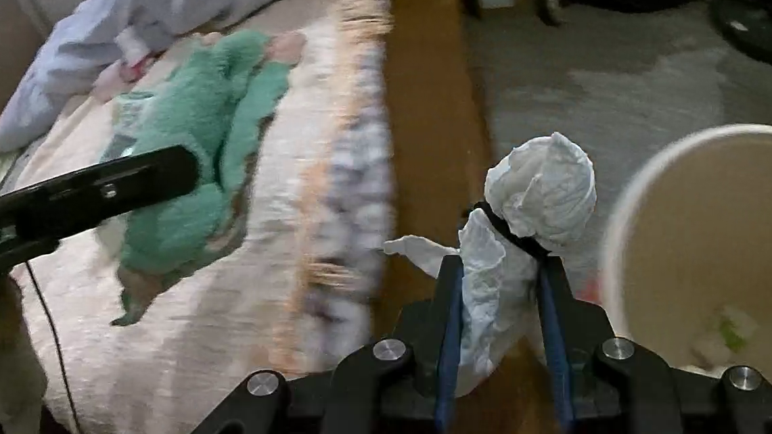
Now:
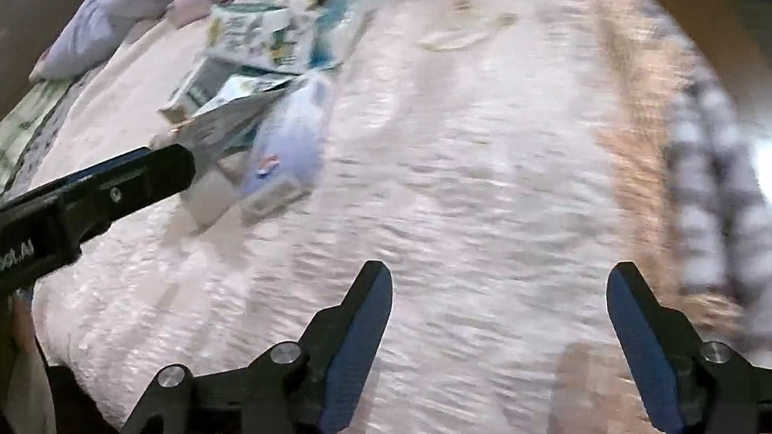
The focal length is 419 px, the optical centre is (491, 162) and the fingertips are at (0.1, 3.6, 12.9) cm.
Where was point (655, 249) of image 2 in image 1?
[307, 238]
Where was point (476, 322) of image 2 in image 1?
[225, 291]
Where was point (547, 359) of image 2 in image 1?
[252, 310]
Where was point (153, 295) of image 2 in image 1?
[82, 308]
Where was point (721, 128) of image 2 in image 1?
[366, 150]
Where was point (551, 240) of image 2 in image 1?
[262, 238]
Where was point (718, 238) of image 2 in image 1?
[342, 227]
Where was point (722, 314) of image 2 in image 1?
[329, 276]
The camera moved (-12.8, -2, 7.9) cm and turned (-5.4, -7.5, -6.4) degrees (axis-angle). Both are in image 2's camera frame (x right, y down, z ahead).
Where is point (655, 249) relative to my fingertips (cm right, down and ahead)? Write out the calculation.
In image 1: (307, 238)
Lens distortion: too large to triangulate
Depth ≈ 13.5 cm
Right of the camera ≈ 5.7 cm
Down from the camera ≈ 3.0 cm
From the fingertips = (right, down, depth) − fingertips = (5.7, 3.0, 13.5) − (0.1, 3.6, 12.9) = (5.6, -0.6, 0.6) cm
Between the fingers? no
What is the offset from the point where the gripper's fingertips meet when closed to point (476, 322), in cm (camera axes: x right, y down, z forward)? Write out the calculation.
In image 1: (225, 291)
Lens distortion: too large to triangulate
Depth ≈ 14.3 cm
Right of the camera ≈ -0.5 cm
Down from the camera ≈ 5.8 cm
From the fingertips = (right, down, depth) − fingertips = (-0.5, 5.8, 14.3) − (0.1, 3.6, 12.9) = (-0.6, 2.2, 1.4) cm
Between the fingers? no
